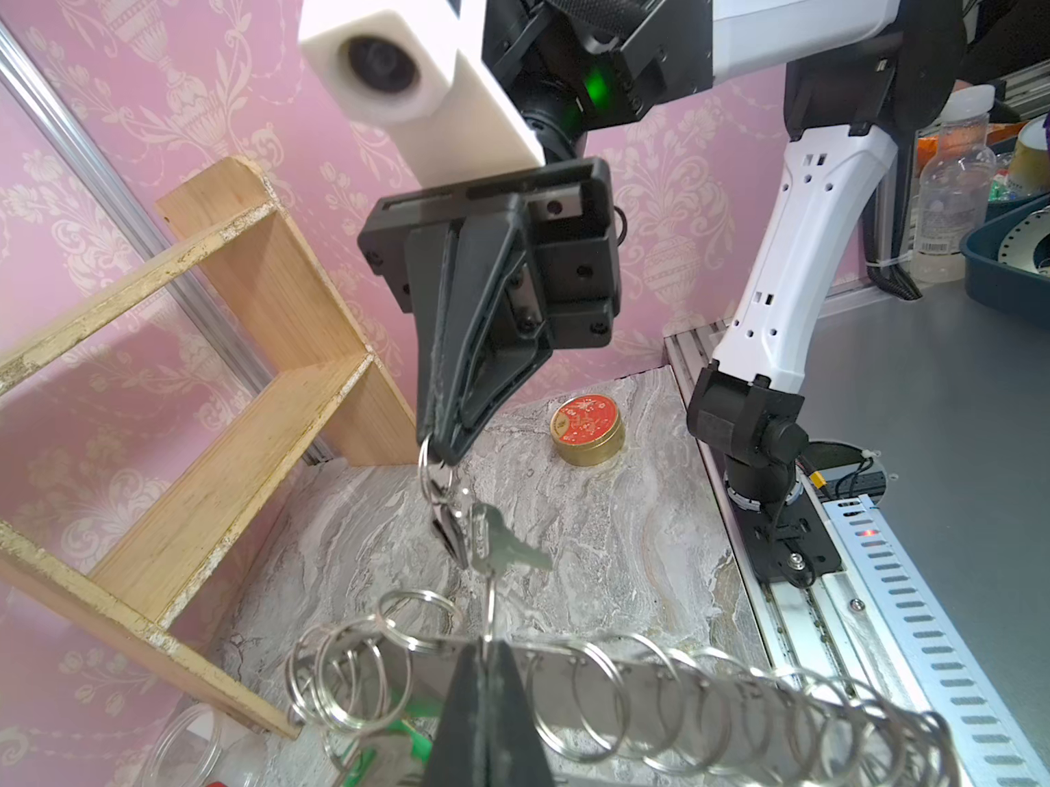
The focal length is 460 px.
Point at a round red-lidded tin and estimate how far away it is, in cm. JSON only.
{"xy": [588, 430], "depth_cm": 62.8}
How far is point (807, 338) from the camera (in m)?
0.383
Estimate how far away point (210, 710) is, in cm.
49.3
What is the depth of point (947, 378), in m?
0.497
